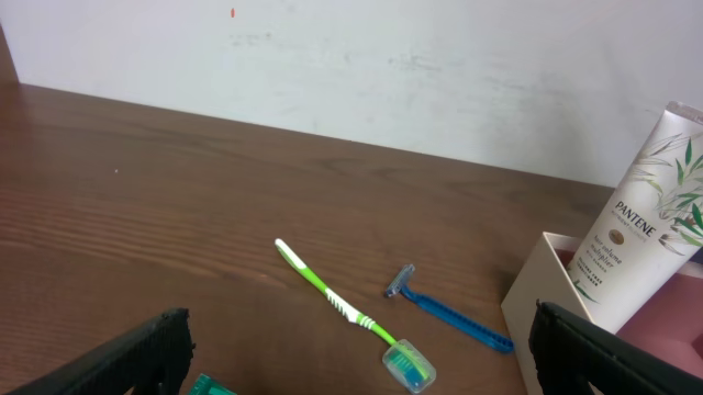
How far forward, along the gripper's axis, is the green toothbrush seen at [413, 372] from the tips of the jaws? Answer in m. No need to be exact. I'd say 0.10 metres.
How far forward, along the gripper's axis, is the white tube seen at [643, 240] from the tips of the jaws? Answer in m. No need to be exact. I'd say 0.12 metres.
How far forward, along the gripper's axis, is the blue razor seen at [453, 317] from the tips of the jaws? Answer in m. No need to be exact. I'd say 0.17 metres.
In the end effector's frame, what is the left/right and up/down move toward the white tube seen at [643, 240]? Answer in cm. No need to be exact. Aligning the claw with the white tube seen at [643, 240] in gripper coordinates takes 19 centimetres right and 5 centimetres down.
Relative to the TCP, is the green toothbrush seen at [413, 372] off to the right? Yep.
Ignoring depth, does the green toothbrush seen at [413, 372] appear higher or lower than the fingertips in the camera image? In the camera image, the green toothbrush seen at [413, 372] appears lower than the fingertips.
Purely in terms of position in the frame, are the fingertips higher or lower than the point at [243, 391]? The fingertips are higher in the frame.
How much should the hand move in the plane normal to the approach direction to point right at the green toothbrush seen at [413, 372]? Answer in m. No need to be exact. To center the green toothbrush seen at [413, 372] on the tool axis, the gripper moves 0.04 metres right and 0.15 metres down.
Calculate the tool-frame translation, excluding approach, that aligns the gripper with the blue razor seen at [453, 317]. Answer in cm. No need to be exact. In the gripper's own frame, pointing the fingers straight at the blue razor seen at [453, 317] calls for a shift of 9 centimetres right and 16 centimetres down.
